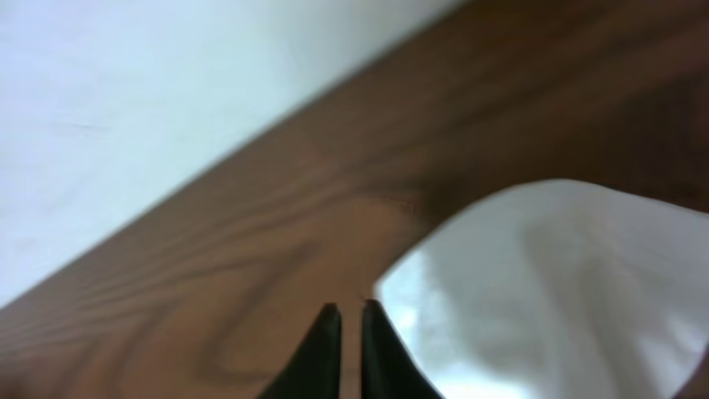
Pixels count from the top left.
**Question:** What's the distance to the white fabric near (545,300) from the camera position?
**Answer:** The distance from the camera to the white fabric near (545,300) is 122 mm.

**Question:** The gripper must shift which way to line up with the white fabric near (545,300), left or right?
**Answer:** Aligning the TCP with the white fabric near (545,300) requires a shift to the right.

